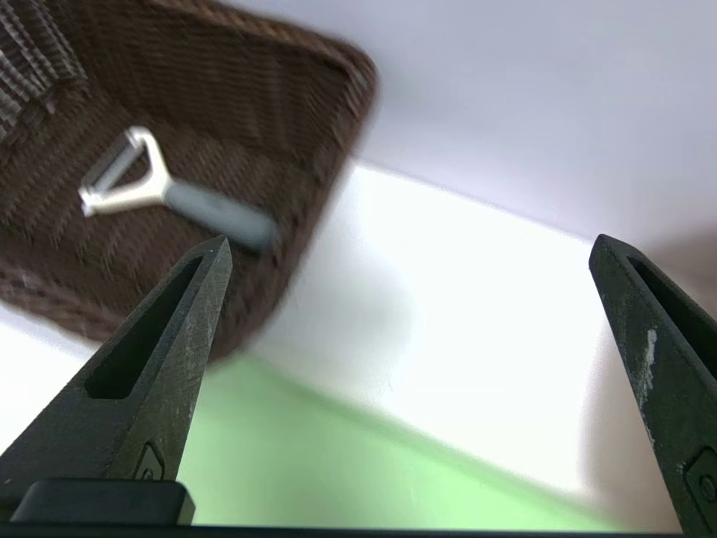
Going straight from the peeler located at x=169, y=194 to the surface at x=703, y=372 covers 316 millimeters.
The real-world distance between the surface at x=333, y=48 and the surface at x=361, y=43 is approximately 19 millimeters.
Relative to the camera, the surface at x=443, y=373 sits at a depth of 303 millimeters.
